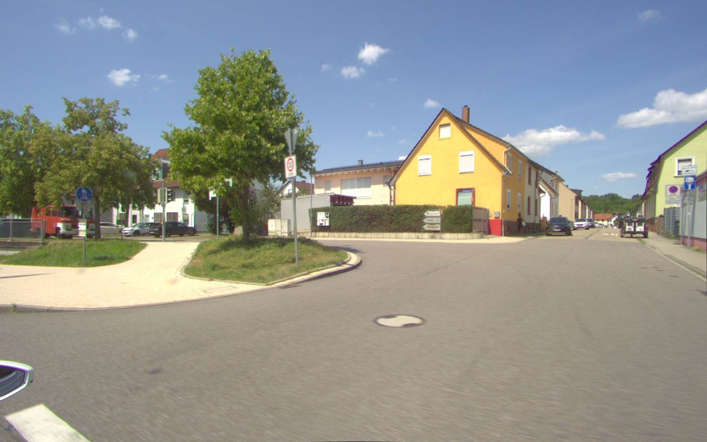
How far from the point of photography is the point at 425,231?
25.0 metres

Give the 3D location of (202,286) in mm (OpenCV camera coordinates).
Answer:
(-3870, 1447, 9221)

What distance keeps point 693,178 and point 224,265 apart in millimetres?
21235

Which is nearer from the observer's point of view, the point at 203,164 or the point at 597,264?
the point at 597,264

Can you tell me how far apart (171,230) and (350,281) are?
31.1 meters

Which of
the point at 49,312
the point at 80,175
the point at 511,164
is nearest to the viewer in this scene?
the point at 49,312

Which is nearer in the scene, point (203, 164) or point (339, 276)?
point (339, 276)

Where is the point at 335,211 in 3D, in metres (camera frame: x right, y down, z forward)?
(-1.41, -1.20, 28.11)

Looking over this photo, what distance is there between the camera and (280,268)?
10.6m

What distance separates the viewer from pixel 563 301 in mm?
6494

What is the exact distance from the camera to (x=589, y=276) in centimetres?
931

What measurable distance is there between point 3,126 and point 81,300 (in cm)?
2831

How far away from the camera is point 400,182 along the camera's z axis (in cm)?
3123

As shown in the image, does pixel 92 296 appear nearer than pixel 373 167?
Yes

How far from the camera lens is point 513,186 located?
2934 centimetres

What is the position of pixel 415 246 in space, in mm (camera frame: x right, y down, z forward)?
(3292, 953, 19287)

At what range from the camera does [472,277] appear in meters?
9.27

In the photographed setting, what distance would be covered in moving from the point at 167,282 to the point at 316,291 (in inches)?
183

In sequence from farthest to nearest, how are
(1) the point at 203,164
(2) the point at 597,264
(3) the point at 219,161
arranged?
1. (3) the point at 219,161
2. (1) the point at 203,164
3. (2) the point at 597,264

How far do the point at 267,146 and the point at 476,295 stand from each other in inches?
354

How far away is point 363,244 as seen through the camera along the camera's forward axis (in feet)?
69.4

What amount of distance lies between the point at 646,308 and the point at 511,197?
24.2m

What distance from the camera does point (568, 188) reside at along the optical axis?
72490 millimetres
